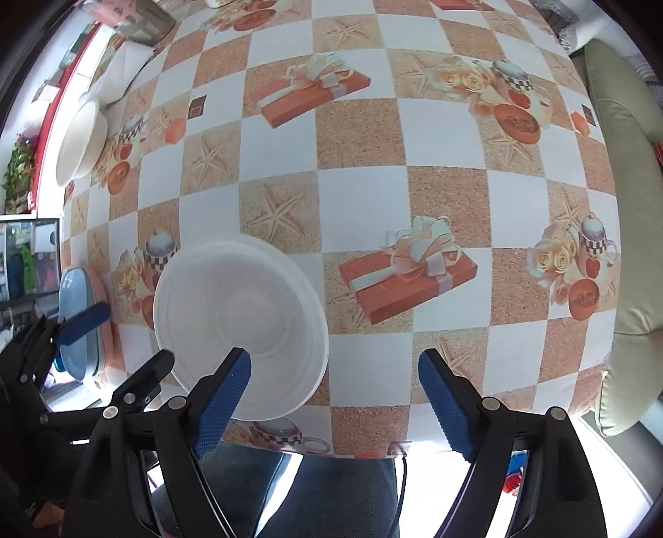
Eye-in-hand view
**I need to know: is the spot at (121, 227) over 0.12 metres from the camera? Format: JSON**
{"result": true}

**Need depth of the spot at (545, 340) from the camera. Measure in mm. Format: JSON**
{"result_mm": 193}

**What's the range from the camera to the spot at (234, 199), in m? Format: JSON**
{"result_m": 0.218}

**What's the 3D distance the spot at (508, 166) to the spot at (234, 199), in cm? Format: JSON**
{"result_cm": 25.7}

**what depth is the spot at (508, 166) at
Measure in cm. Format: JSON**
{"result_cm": 17.8}

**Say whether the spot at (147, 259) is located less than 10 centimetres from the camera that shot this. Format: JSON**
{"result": false}

